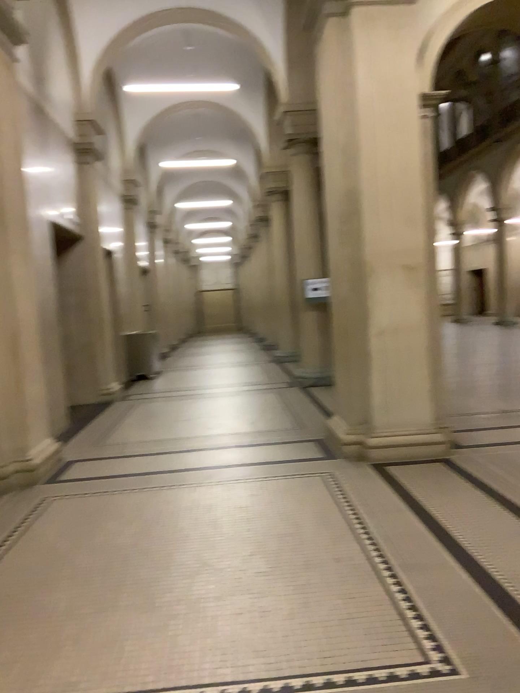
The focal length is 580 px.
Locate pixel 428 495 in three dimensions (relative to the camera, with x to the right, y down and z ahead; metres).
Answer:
(1.21, 1.12, 4.12)

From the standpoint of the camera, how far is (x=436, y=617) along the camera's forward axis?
8.42ft

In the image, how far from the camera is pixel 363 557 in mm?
3211

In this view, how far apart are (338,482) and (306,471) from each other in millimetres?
403

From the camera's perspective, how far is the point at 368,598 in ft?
9.12

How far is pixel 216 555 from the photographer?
3361mm

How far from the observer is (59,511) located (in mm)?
4309

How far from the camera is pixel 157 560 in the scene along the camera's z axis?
334 centimetres

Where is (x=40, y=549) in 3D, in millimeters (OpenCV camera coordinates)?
(-1375, 1328, 3637)

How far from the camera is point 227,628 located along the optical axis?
8.52 feet

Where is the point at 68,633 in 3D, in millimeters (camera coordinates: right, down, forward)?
(-870, 1341, 2627)

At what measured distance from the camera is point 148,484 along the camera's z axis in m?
4.74

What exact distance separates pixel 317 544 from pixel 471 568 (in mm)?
871

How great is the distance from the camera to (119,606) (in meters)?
2.84
